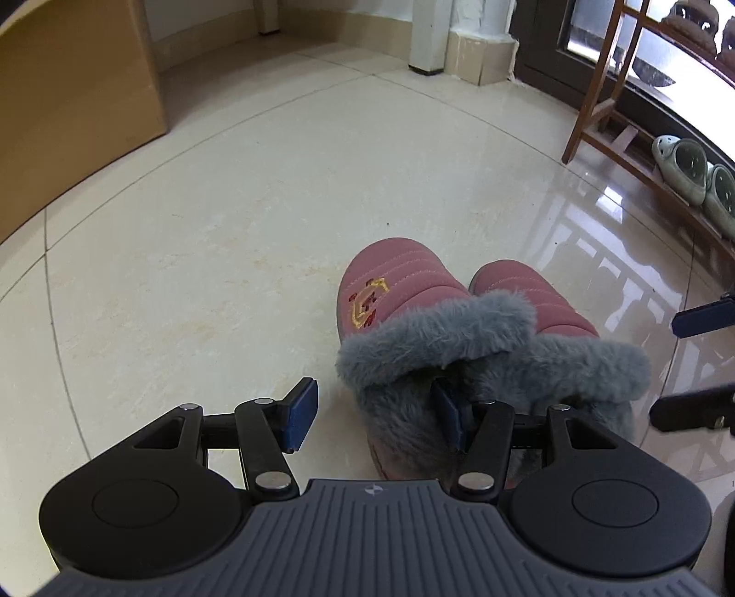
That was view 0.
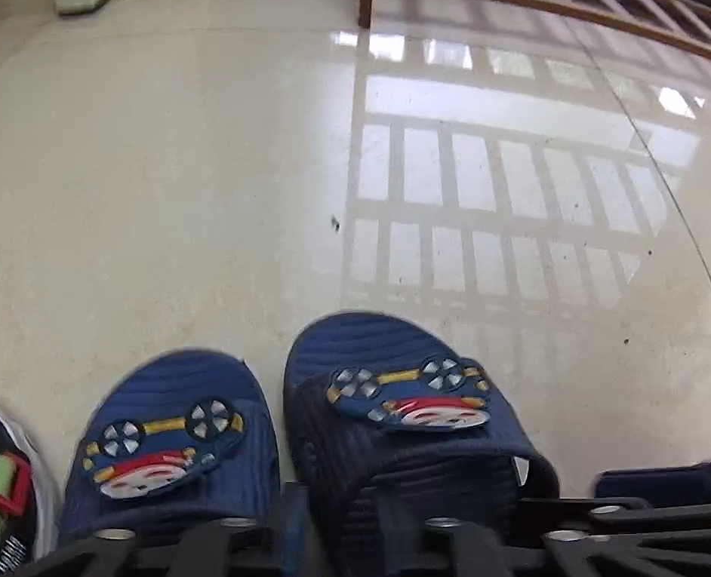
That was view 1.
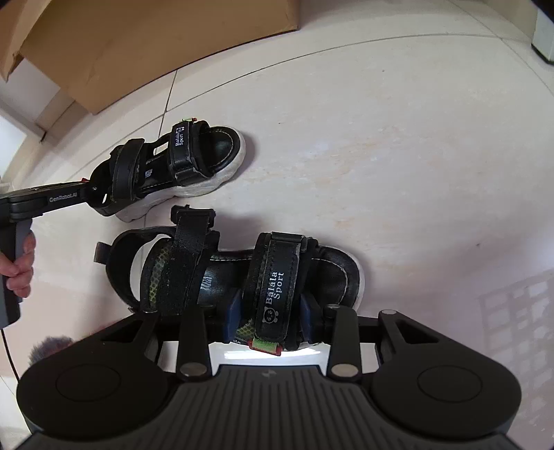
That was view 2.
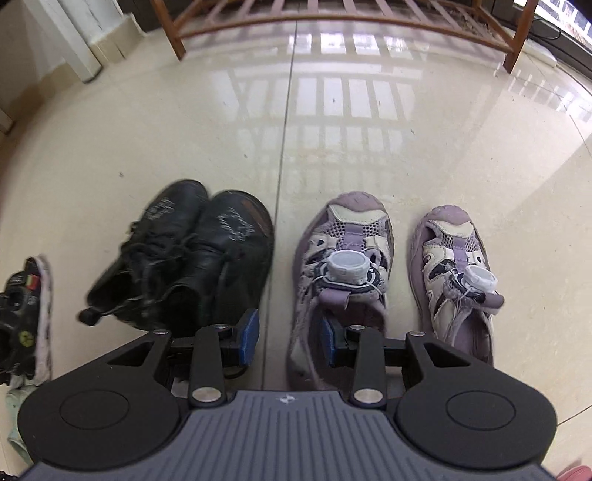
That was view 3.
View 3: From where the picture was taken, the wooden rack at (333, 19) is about 0.36 m away.
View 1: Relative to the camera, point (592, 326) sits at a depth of 0.28 m.
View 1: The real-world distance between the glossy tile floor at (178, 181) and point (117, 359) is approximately 0.13 m.
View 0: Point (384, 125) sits 0.42 m from the camera.
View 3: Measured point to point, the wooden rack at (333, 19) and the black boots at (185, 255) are 0.46 m apart.
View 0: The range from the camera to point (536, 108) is 0.50 m.
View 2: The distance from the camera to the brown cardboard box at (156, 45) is 0.35 m.
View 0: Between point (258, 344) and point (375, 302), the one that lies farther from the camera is point (258, 344).
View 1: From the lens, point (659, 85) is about 0.51 m away.
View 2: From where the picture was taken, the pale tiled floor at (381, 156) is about 0.21 m away.
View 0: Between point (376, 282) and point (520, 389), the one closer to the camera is point (520, 389).
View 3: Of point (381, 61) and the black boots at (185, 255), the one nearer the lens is the black boots at (185, 255).
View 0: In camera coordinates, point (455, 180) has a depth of 0.36 m.
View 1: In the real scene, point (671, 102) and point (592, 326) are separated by 0.35 m, point to point.
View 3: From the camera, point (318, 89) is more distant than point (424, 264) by 0.12 m.
